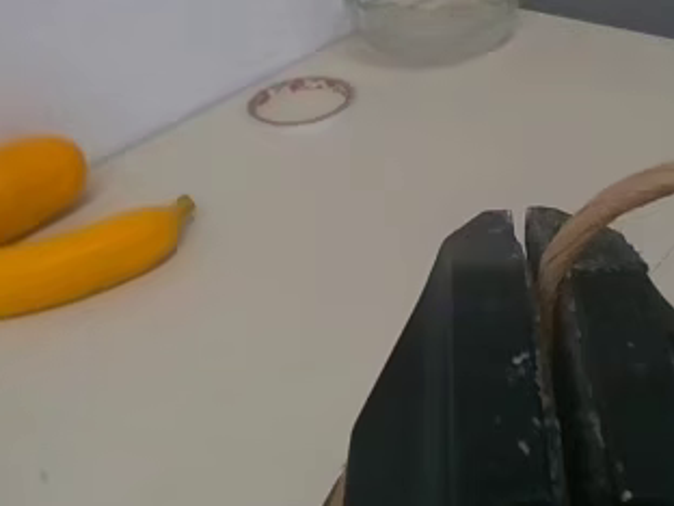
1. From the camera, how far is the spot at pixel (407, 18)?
69.8 cm
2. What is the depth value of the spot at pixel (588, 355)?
6.6 cm
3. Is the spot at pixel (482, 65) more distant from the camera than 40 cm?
yes
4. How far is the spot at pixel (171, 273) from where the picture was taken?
53.0 cm
